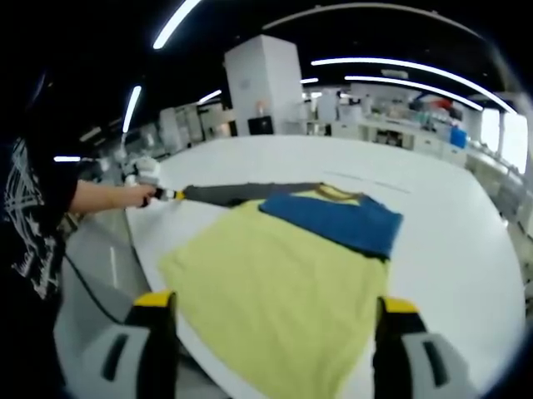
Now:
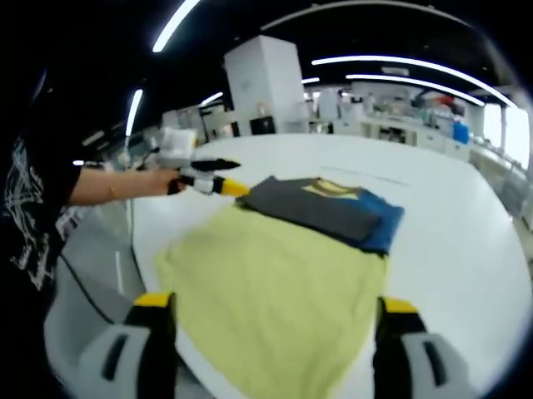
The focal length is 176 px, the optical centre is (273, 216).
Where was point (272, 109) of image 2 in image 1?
[271, 109]
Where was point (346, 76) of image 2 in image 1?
[345, 78]
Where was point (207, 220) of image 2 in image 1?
[212, 223]
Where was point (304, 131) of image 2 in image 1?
[302, 132]
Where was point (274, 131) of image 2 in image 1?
[272, 132]
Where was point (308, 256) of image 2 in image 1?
[314, 260]
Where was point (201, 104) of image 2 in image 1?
[199, 102]
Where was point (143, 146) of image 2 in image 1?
[140, 143]
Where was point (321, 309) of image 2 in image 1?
[329, 310]
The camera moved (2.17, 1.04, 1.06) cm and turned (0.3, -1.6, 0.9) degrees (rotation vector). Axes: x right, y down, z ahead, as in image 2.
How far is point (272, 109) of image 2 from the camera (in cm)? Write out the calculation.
Same point in image 1: (271, 109)
Lens distortion: too large to triangulate
Depth by eye ≈ 247.2 cm
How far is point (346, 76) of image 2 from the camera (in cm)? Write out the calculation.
Same point in image 1: (345, 78)
Lens distortion: too large to triangulate
Depth by eye ≈ 456.3 cm
